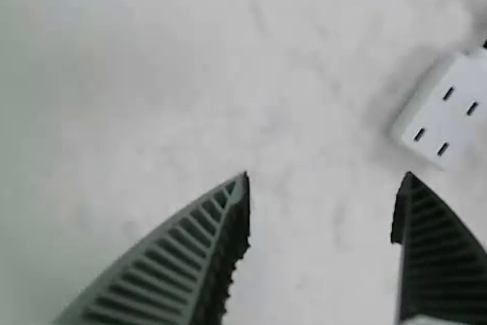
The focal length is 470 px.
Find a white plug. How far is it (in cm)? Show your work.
Pixel: (456, 95)
Endpoints: (418, 153), (486, 50)
Span in the image = √((486 − 418)² + (153 − 50)²) = 123 px
True span ≈ 5.2 cm
Depth = focal length × true span / span in the image = 470 × 5.2 / 123 = 19.9 cm
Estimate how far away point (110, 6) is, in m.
0.205
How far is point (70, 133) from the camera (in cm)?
22.5
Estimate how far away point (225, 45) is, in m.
0.206
